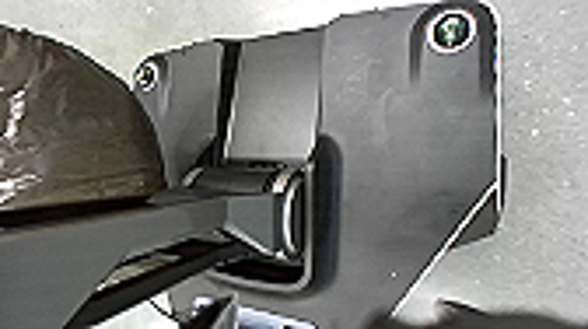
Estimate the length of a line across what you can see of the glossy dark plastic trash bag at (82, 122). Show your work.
Real size ~ 14.5 cm
Opposite edges: (82, 57), (82, 201)
Size in pixels = 201 - 57 = 144 px
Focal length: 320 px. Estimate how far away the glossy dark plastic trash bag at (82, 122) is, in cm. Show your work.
Distance from the camera = focal length * real size / size in pixels = 320 * 14.5 / 144 = 32.2 cm
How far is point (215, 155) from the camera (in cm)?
55.6
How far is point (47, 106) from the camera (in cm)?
30.3
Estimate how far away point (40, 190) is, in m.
0.302
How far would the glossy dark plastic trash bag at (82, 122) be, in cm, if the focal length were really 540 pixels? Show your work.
Distance from the camera = focal length * real size / size in pixels = 540 * 14.5 / 144 = 54.4 cm
